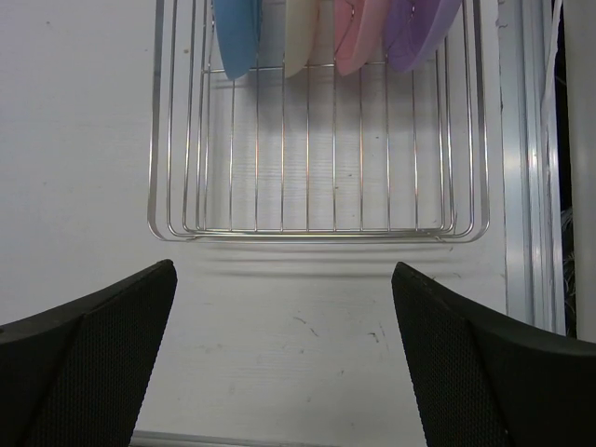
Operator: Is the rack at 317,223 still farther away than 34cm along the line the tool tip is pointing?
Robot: No.
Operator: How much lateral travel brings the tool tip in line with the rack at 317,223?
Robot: About 27mm to the right, I think.
